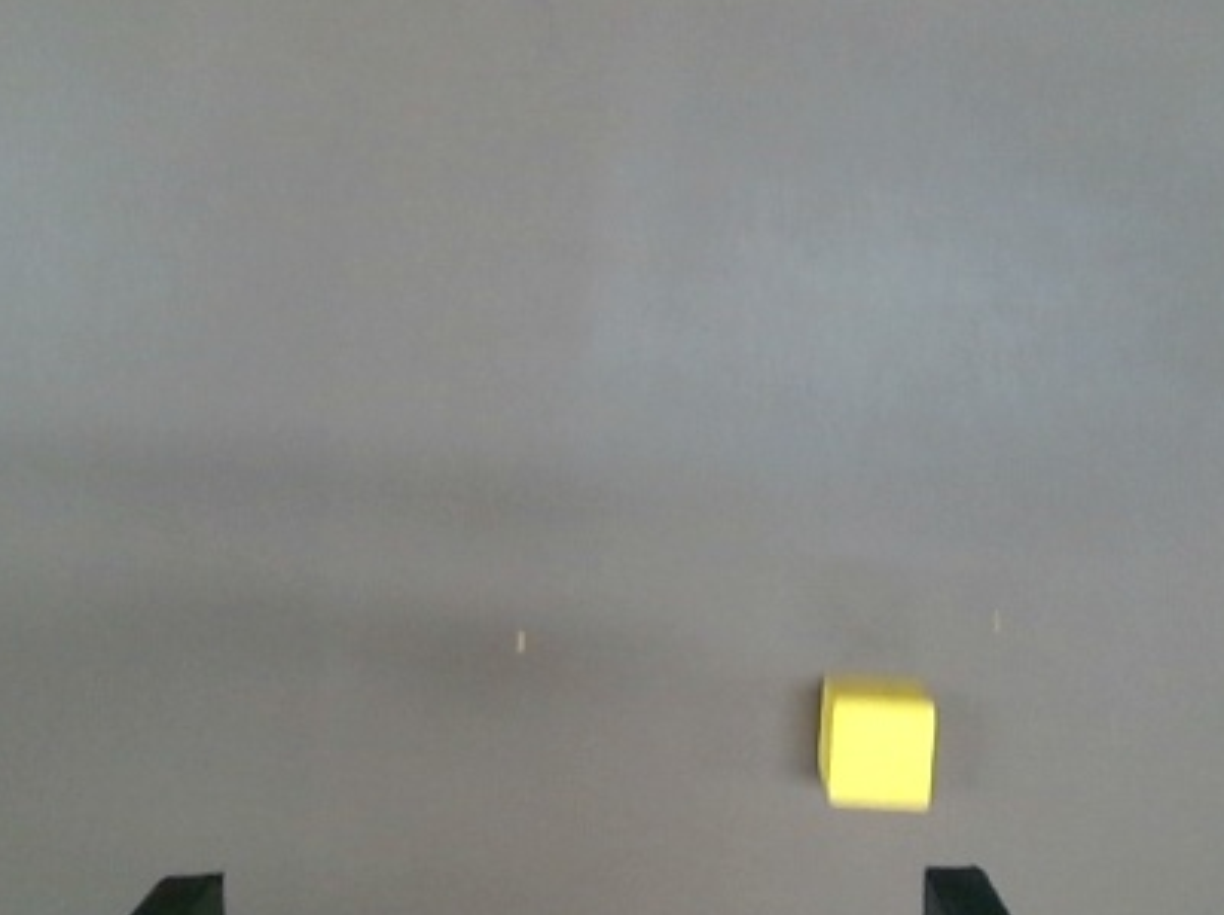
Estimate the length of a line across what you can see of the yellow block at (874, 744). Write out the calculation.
True size ≈ 5.4 cm
Opposite edges: (819, 744), (932, 744)
Apparent size = 932 − 819 = 113 px
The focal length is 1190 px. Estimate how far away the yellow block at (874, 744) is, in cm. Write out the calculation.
Depth = focal length × true size / apparent size = 1190 × 5.4 / 113 = 56.9 cm
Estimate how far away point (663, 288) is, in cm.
60.5
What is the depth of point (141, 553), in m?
0.63
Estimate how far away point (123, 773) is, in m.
0.64
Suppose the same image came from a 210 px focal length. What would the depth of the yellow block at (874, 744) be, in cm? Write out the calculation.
Depth = focal length × true size / apparent size = 210 × 5.4 / 113 = 10.0 cm
